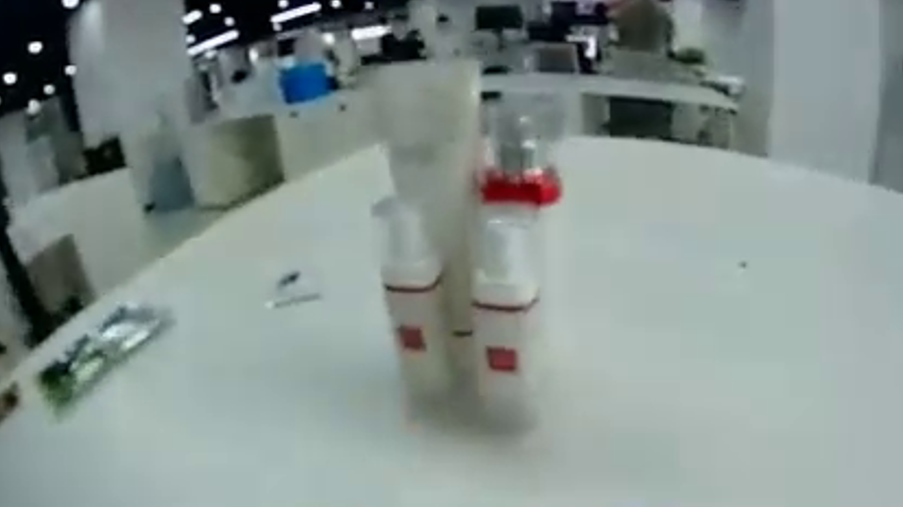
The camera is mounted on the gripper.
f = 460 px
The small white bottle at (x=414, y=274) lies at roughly 9 inches from the camera.
